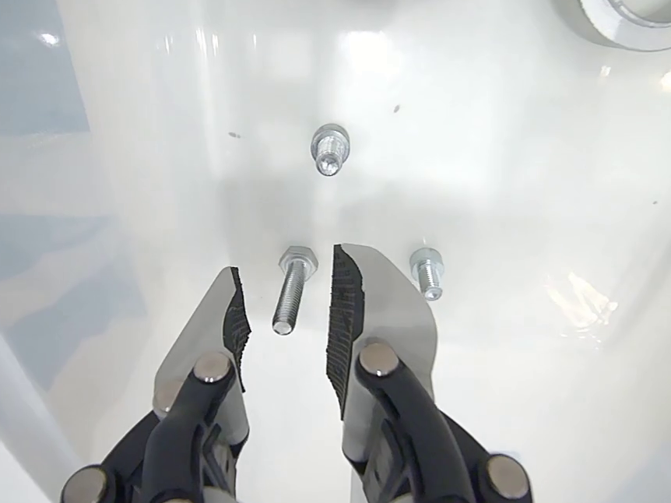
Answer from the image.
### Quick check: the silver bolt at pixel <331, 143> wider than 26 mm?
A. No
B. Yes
A.

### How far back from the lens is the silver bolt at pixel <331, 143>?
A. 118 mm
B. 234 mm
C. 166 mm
A.

